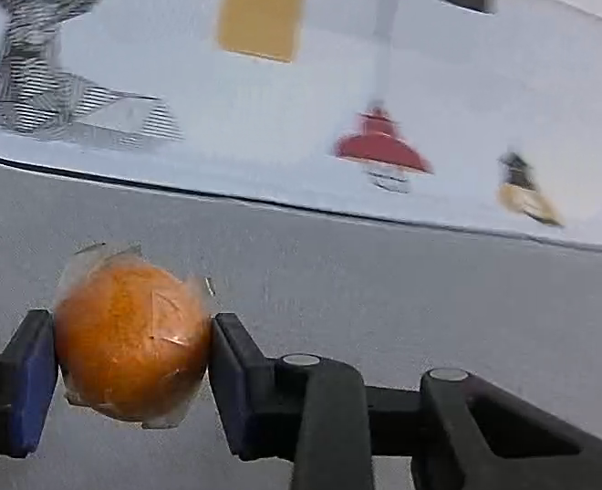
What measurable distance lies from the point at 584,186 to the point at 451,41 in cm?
18.8

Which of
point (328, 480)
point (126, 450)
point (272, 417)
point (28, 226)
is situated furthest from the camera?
point (28, 226)

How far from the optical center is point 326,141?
0.48m

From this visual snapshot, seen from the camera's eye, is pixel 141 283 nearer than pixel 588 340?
Yes

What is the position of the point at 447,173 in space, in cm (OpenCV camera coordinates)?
(11.5, -5.2, 51.9)

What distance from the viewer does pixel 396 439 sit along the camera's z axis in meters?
0.10

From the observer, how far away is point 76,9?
418 millimetres

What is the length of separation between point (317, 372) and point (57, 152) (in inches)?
12.47

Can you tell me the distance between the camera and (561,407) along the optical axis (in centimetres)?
39.3

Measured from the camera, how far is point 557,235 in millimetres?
527

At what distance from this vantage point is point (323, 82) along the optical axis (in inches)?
19.30

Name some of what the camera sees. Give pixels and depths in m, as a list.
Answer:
- small orange (135, 344): 0.135 m

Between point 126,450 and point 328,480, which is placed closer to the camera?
point 328,480

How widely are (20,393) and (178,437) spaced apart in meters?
0.20

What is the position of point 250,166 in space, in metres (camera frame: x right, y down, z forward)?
(-0.033, -0.051, 0.441)

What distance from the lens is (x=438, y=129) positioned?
529 mm

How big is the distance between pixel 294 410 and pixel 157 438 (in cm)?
19.7

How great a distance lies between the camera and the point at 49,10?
411 millimetres
